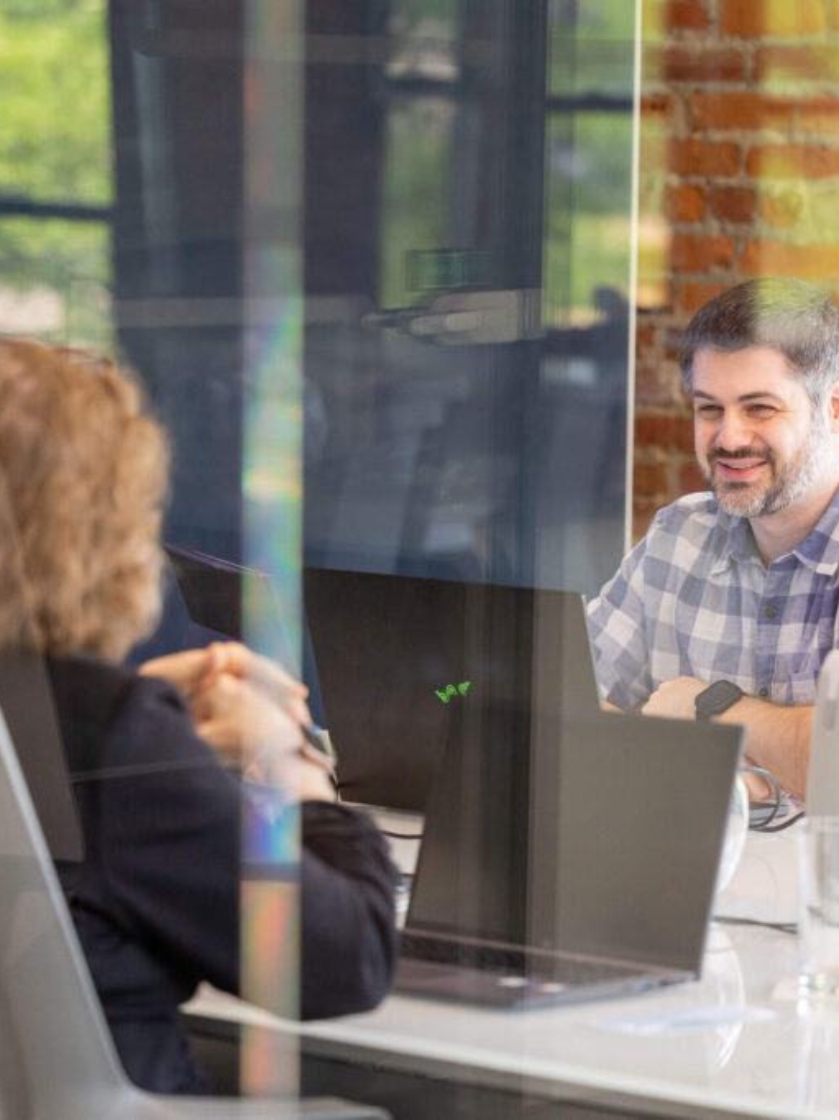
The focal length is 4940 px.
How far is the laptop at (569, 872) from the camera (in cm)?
377.3
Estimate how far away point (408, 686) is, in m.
3.830
